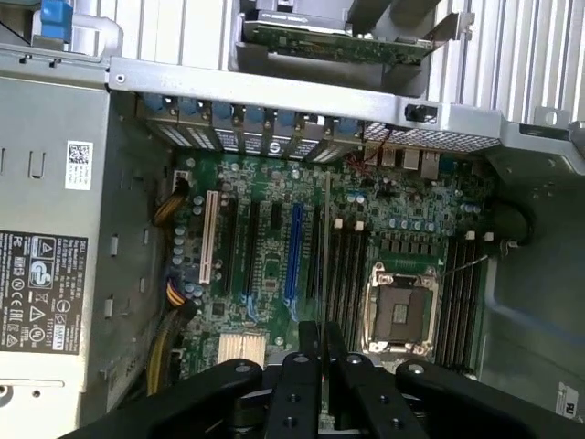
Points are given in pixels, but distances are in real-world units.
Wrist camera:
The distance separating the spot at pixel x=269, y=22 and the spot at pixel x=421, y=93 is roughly 187 millimetres.
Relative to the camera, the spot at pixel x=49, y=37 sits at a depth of 191 millimetres.
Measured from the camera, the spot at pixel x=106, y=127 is 192 millimetres away.
